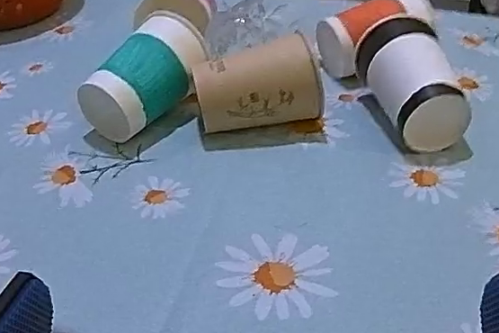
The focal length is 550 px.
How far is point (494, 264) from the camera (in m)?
0.300
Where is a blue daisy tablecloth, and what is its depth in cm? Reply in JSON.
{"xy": [180, 252], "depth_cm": 31.8}
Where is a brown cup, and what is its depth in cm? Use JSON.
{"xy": [261, 94], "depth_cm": 39.3}
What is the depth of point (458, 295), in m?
0.283
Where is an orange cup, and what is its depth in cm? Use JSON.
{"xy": [356, 26], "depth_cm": 46.1}
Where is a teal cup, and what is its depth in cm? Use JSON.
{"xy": [144, 76], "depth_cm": 39.8}
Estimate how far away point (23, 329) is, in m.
0.097
